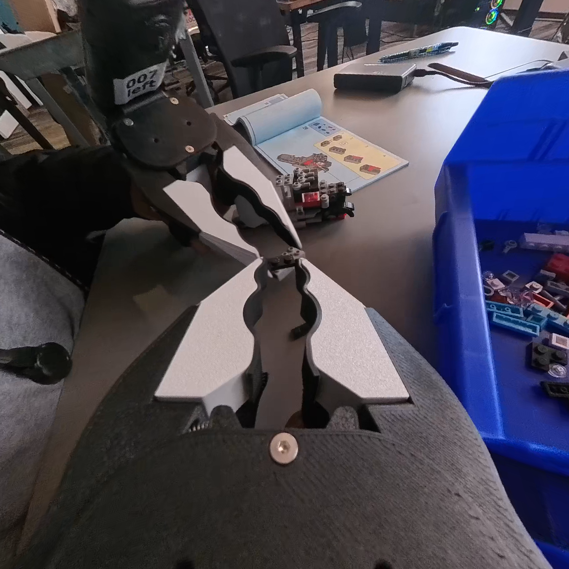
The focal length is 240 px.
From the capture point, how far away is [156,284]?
0.247m

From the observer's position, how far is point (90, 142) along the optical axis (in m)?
1.986

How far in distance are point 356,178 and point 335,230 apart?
0.088m

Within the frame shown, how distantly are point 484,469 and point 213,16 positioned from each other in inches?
52.47

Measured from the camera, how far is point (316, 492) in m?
0.045

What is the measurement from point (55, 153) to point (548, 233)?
479 mm

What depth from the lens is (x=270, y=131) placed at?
0.372 m

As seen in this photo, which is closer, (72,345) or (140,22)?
(140,22)

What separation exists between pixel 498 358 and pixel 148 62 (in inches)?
11.14

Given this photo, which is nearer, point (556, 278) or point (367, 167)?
point (556, 278)

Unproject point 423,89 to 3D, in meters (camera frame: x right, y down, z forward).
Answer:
(0.225, -0.316, 0.387)

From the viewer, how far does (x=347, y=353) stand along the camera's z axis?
0.254ft

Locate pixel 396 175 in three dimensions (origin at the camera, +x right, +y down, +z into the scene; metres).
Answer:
(0.130, -0.125, 0.276)

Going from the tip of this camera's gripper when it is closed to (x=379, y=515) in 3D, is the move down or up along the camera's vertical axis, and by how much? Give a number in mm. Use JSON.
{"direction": "down", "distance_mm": 56}

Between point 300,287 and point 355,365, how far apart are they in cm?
6.1

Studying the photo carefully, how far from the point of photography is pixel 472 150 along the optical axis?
18.1 cm

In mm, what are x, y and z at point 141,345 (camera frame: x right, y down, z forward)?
(-125, 53, 208)

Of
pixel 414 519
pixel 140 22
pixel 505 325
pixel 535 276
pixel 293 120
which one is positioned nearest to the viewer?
pixel 414 519

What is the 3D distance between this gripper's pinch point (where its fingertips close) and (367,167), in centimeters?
21.6

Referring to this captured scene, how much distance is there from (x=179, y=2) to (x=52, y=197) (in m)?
0.232

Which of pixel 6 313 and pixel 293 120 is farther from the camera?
pixel 293 120

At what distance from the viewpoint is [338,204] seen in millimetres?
235

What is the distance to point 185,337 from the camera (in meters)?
0.081

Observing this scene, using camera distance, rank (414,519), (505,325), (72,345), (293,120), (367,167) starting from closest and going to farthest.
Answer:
1. (414,519)
2. (505,325)
3. (72,345)
4. (367,167)
5. (293,120)

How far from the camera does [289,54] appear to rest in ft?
2.442

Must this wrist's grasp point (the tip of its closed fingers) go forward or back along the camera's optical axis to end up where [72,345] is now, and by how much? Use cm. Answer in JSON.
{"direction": "forward", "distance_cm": 6.8}

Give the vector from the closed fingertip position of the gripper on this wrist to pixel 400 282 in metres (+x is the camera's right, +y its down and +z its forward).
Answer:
(0.097, 0.013, 0.044)
